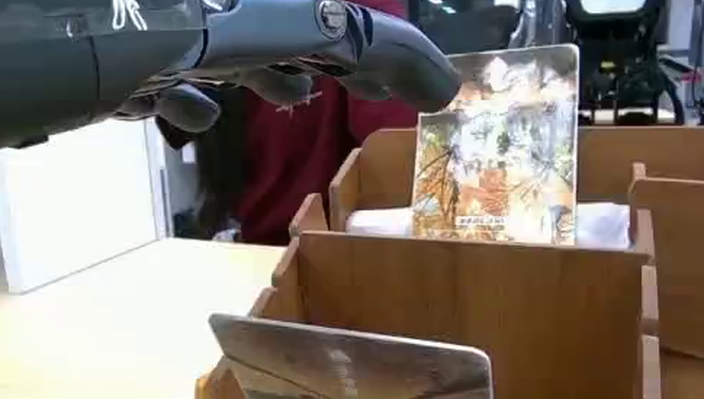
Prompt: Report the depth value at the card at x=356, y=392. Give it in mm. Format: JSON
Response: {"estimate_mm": 110}

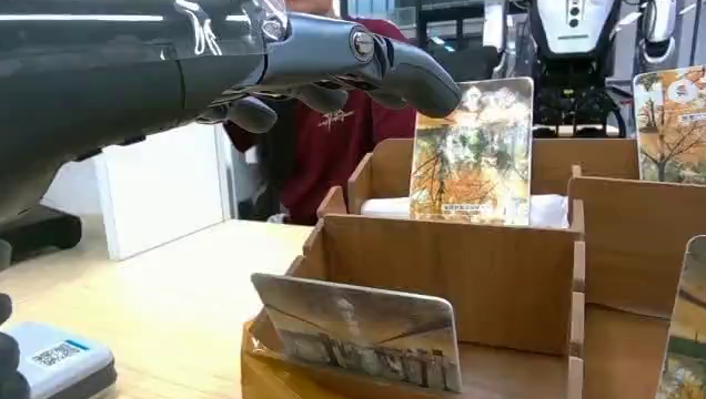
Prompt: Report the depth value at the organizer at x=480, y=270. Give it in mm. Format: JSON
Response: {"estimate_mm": 173}

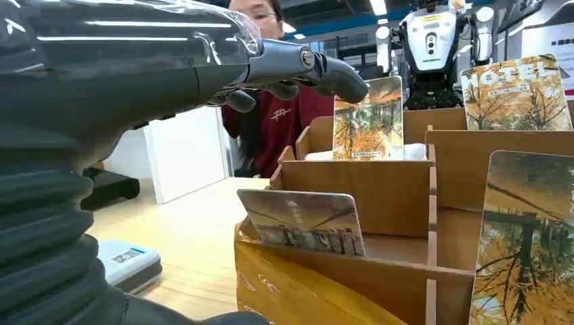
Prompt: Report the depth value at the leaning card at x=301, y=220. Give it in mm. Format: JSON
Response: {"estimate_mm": 120}

